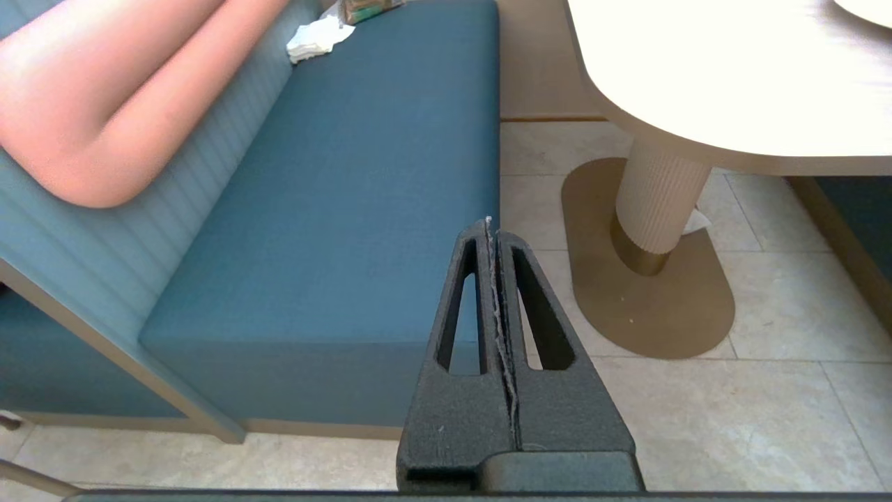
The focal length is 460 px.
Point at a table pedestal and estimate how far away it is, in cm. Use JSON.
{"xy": [651, 290], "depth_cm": 116.9}
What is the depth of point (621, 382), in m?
1.029
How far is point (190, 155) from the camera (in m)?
0.732
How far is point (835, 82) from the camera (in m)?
0.428
